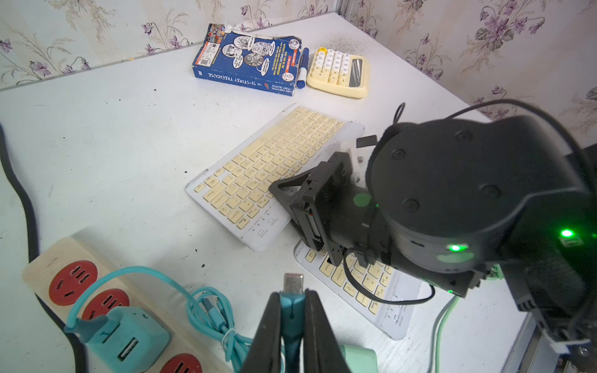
toward the plug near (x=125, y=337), the camera-relative depth direction for the blue box near (x=245, y=60): closer
The answer for where the plug is vertically in the image relative to the wireless keyboard near (x=299, y=139) is down.
Toward the blue box near (x=245, y=60), the plug must move in the image in this vertical direction: up.
Carrying the calculator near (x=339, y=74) to the blue box near (x=245, y=60) means a horizontal move to the left in the frame.
the depth move for the calculator to reach the plug, relative to the camera, is closer
Relative to the plug, the wireless keyboard near (x=299, y=139) is on the right in the image.
